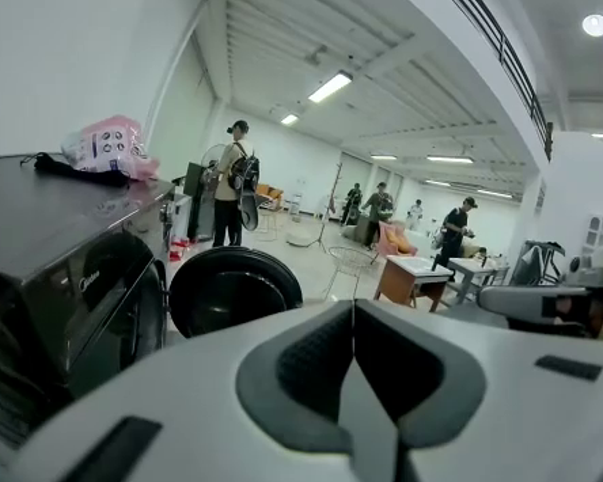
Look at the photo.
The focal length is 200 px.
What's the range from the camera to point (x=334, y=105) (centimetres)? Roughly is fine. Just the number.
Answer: 355
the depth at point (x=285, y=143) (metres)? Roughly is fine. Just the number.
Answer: 5.14
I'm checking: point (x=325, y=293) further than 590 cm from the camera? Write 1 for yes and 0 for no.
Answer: 0
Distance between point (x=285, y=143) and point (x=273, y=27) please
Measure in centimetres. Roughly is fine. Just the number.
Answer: 346
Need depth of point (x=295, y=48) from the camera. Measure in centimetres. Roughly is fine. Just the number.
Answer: 201
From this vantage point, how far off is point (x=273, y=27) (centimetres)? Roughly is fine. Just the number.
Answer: 168
